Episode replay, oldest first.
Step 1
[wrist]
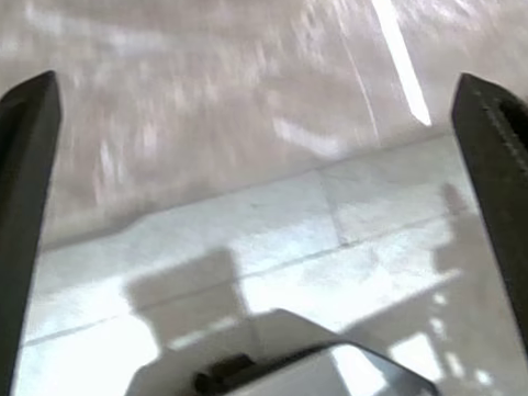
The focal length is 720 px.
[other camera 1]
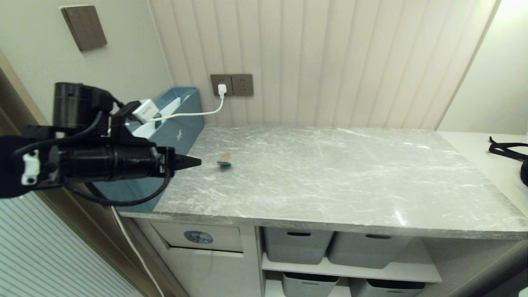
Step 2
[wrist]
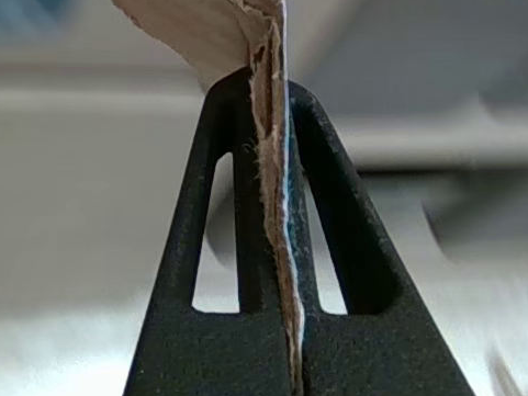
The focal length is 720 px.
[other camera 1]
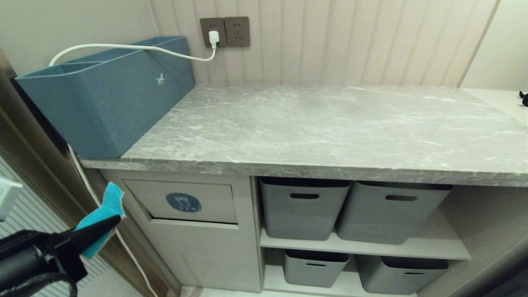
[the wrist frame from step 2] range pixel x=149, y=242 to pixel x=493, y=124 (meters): 0.39
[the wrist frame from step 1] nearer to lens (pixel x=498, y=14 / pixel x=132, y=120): pixel x=132, y=120
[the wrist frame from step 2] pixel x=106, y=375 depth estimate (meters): 0.96
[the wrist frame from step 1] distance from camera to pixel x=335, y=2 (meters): 0.36
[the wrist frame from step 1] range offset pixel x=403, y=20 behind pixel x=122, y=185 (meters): 0.06
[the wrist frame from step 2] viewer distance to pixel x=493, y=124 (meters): 0.76
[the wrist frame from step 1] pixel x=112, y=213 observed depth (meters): 0.30
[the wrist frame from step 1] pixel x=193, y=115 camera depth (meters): 0.32
